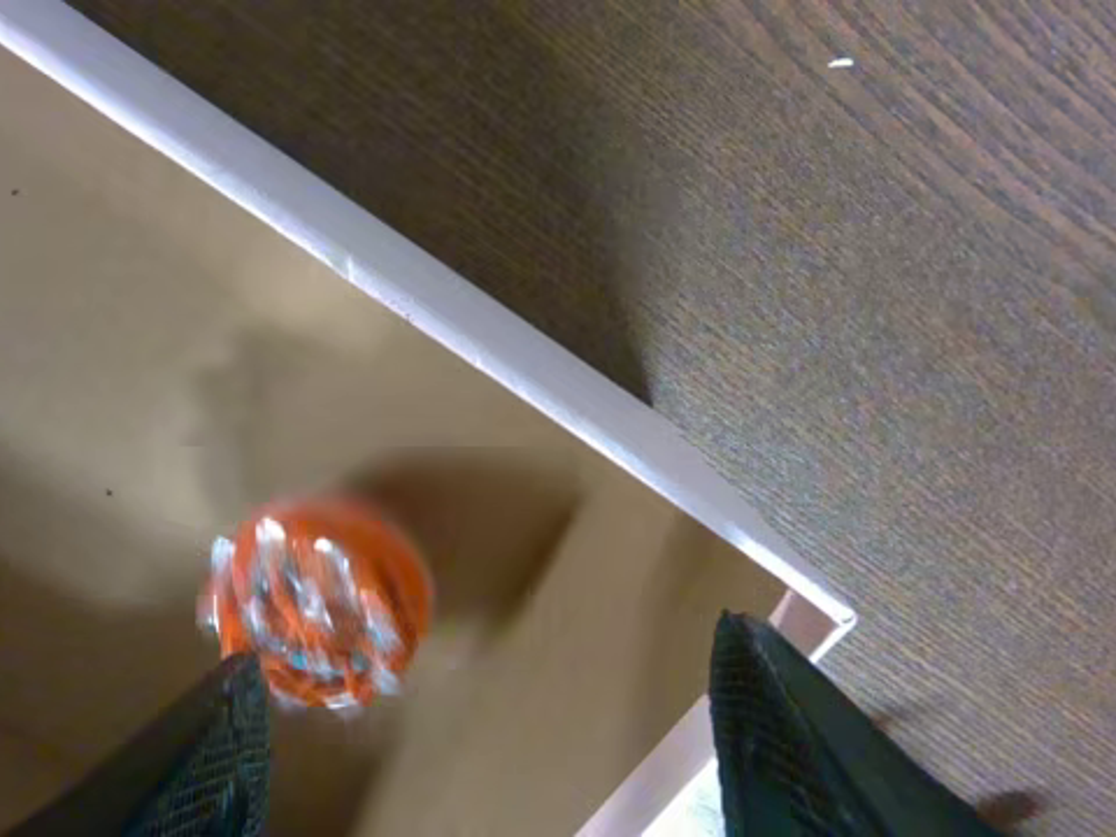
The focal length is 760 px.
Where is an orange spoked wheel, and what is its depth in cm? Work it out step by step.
Pixel: (319, 601)
Edges: (235, 533), (407, 664)
Apparent span = √((407 − 235)² + (664 − 533)²) = 216 px
Physical span ≈ 5.7 cm
Distance = focal length × physical span / apparent span = 760 × 5.7 / 216 = 20.1 cm
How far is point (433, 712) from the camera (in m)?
0.225
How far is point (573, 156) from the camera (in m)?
0.181
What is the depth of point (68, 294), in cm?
18.8
